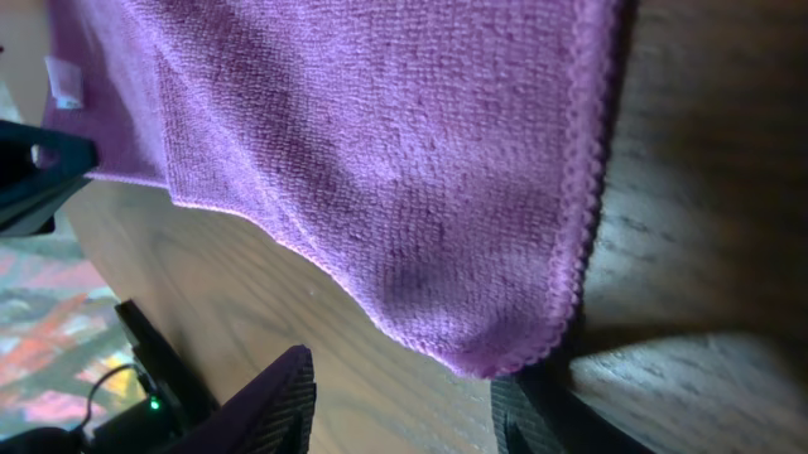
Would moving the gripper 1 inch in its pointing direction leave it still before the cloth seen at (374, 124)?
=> no
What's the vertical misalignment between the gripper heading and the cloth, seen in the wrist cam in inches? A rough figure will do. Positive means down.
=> -2
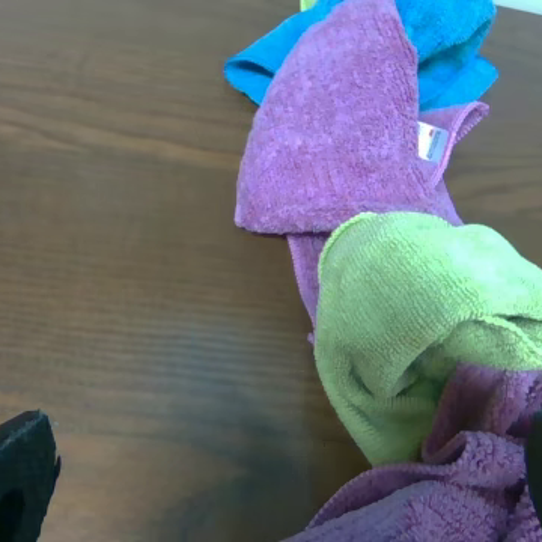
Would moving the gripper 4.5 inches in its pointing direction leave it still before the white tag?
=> yes
